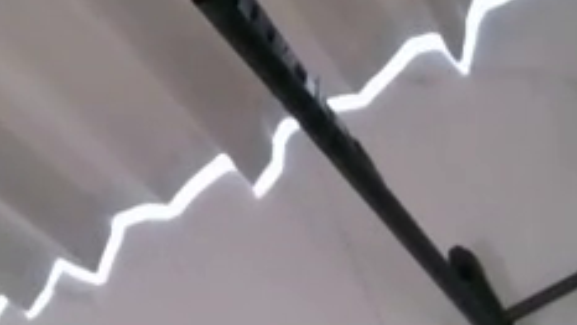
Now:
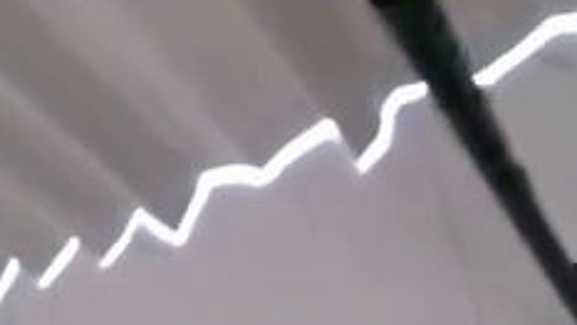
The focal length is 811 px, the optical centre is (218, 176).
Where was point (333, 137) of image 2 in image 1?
[230, 168]
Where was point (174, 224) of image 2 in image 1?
[94, 267]
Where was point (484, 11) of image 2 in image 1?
[349, 40]
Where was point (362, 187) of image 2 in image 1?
[260, 211]
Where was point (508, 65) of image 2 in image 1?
[379, 87]
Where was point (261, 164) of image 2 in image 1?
[168, 200]
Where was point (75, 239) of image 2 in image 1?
[2, 296]
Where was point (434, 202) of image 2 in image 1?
[326, 214]
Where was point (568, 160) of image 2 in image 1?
[437, 162]
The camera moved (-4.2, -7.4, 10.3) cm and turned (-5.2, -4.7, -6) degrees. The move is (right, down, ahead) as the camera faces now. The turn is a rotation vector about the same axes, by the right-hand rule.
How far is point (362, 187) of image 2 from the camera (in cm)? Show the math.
In image 1: (260, 211)
Lens distortion: small
Corrected for the turn = (260, 211) rotated by (5.2, 4.7, 6) degrees = (327, 145)
Shift in y = 145 − 187 = -42 px
Pixels from centre = 145 − 176 = -31 px
Depth = (focal length × move down − pixels from centre × move ahead) / shift = (811 × (-7.4) − (-31) × 10.3) / (-42) = (-6001.4 − (-319.3)) / (-42) = -5682.1 / (-42) = 135.3 cm
